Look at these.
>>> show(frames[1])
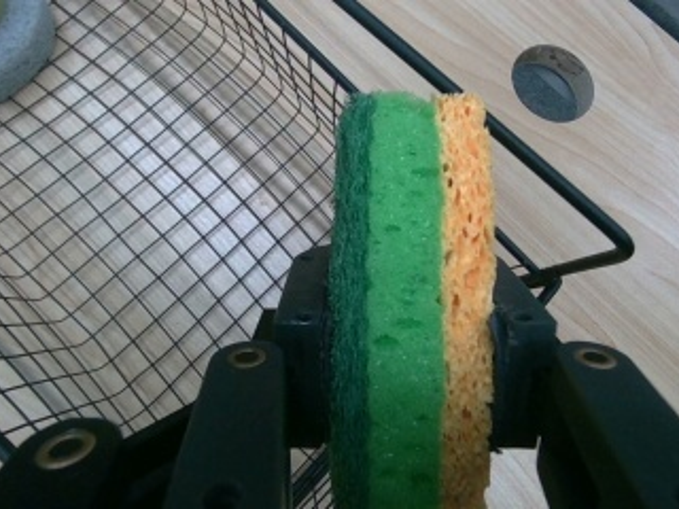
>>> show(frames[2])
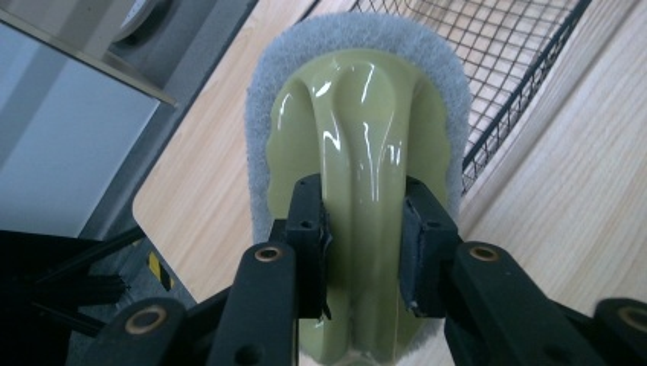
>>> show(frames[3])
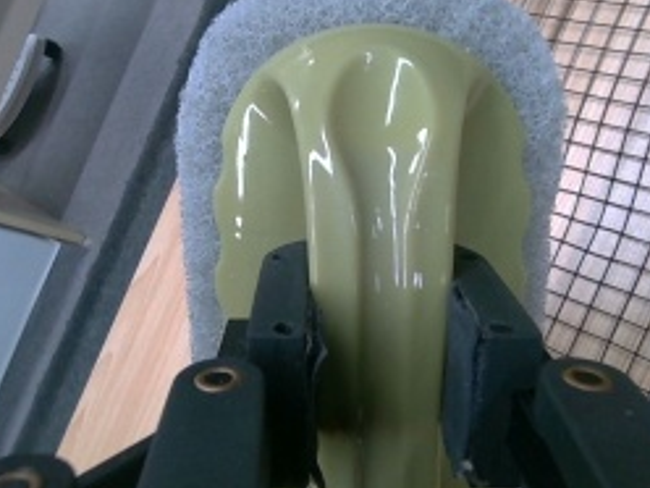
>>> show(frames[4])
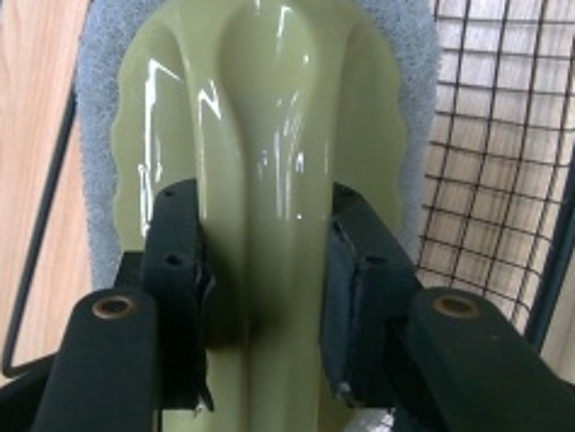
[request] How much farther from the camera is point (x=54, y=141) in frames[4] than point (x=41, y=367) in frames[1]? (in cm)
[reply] 13 cm
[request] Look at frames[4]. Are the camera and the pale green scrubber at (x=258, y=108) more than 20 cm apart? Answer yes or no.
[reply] no
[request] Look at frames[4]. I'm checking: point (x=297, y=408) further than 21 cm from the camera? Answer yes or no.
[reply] no
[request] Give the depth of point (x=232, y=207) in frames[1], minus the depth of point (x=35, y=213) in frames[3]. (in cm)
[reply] -127 cm
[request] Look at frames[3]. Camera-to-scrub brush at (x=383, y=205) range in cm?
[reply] about 9 cm
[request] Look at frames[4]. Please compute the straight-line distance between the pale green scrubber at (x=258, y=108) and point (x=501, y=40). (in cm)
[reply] about 16 cm
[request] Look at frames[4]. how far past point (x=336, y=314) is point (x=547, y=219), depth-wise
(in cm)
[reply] about 13 cm
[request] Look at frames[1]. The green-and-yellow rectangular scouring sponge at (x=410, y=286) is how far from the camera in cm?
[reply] about 7 cm
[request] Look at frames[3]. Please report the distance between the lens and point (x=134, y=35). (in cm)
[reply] about 154 cm
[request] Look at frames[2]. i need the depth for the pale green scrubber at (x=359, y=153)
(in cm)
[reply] about 9 cm
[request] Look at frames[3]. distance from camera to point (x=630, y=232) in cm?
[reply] about 28 cm
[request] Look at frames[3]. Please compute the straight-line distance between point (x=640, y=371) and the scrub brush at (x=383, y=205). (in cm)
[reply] about 23 cm
